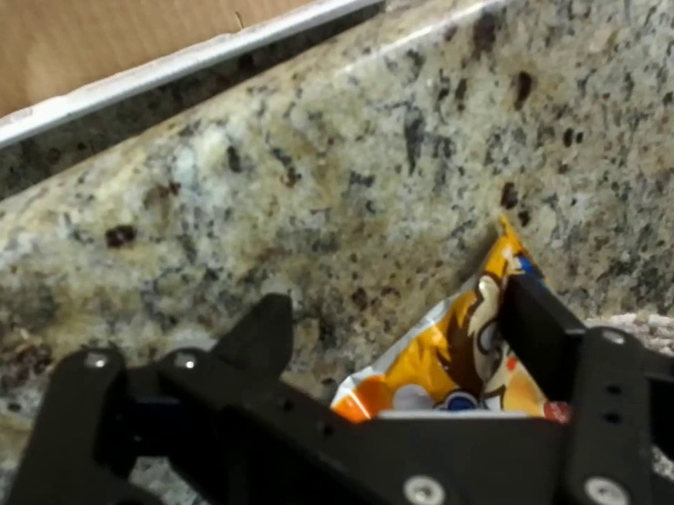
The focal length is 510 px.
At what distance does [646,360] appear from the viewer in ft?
0.410

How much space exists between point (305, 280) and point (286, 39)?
13.7 centimetres

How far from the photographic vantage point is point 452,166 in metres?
0.162

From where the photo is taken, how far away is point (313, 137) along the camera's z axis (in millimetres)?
139

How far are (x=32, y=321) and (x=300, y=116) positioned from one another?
84 mm

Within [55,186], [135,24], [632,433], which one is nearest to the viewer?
[632,433]

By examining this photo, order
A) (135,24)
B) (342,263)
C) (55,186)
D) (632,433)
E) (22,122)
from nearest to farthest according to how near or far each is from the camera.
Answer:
1. (632,433)
2. (55,186)
3. (342,263)
4. (22,122)
5. (135,24)

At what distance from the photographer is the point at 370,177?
0.490ft

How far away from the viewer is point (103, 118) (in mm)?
219

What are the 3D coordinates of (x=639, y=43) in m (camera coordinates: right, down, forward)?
(0.103, -0.072, 0.184)

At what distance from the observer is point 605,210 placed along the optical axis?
200 millimetres

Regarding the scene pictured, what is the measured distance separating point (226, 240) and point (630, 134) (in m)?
0.153

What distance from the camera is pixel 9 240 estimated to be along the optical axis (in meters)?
0.115

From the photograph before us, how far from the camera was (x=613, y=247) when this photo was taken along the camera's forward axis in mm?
208

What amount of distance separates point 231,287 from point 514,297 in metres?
0.082

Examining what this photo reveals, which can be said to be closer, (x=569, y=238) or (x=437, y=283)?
(x=437, y=283)

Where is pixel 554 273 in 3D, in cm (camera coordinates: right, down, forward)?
(8.0, 0.8, 19.6)

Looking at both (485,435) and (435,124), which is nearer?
(485,435)

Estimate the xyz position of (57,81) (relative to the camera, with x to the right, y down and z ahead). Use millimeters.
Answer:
(-115, -71, 205)

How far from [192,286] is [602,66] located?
152 millimetres

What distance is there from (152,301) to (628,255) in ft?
0.602

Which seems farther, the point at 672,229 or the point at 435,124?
the point at 672,229

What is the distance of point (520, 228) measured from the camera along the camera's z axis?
18.2 cm
